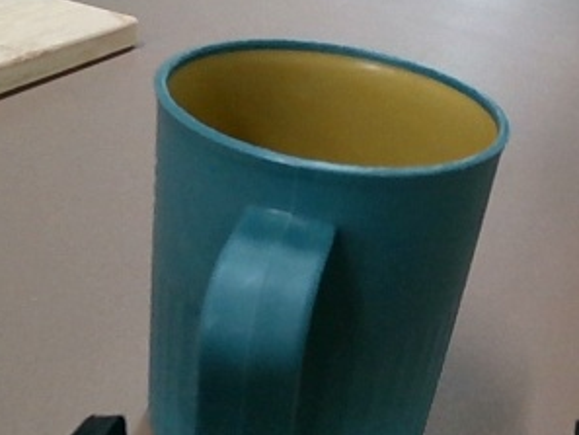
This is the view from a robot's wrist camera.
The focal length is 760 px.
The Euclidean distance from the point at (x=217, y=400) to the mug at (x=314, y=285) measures 2.6 cm.
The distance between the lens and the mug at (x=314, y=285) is 13.3 cm.
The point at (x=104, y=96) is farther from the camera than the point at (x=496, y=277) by 11.3 cm.
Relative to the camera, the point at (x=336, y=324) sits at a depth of 15.7 cm.
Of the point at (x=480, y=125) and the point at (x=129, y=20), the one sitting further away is the point at (x=129, y=20).
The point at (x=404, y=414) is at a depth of 18.6 cm.
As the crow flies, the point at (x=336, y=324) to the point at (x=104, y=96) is 28.4 cm.
